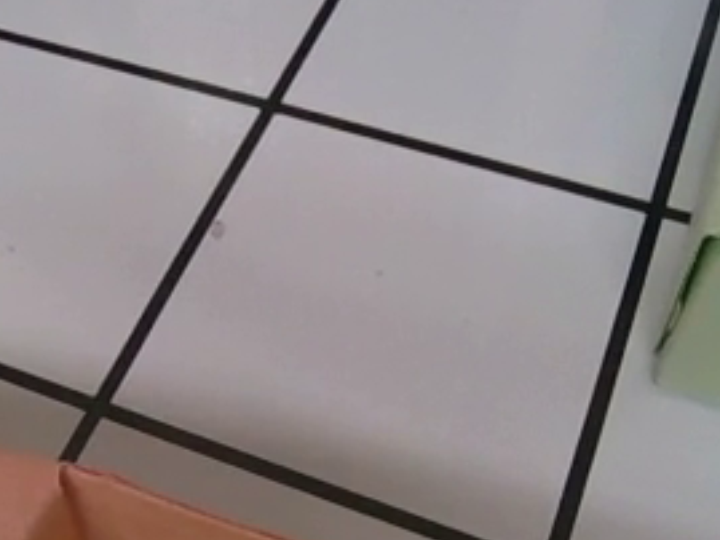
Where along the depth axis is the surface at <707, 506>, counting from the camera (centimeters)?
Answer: about 22.1 cm
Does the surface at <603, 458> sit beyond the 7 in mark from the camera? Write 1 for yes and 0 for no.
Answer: 1
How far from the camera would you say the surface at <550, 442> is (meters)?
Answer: about 0.227 m
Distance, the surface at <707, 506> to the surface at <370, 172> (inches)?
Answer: about 4.4 in
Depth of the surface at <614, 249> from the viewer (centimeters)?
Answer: about 26.1 cm
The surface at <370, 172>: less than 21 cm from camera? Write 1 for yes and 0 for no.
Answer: 0
